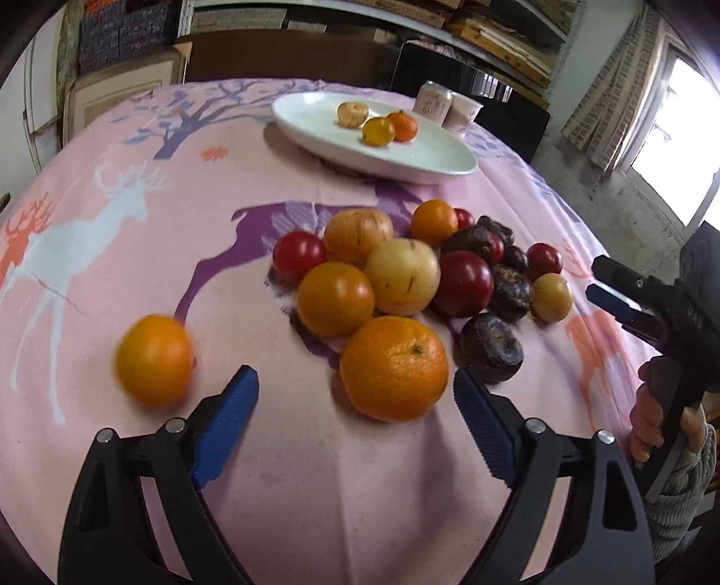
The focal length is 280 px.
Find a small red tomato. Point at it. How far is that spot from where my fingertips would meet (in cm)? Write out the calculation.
Where the fingertips would meet: at (355, 368), depth ~ 13.1 cm
Small red tomato: at (298, 252), depth ~ 14.1 cm
Ahead = object depth - fingertip depth = 14.1 - 13.1 = 1.0 cm
Right of the fingertips ~ -2.9 cm
Down from the fingertips ~ -5.8 cm
Total distance = sqrt(ahead**2 + right**2 + down**2) = sqrt(1.0**2 + (-2.9)**2 + (-5.8)**2) = 6.6 cm
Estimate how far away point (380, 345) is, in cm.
10.3
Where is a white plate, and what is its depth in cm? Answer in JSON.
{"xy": [433, 157], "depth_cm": 32.0}
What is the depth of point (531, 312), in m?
0.19
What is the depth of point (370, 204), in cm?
22.1
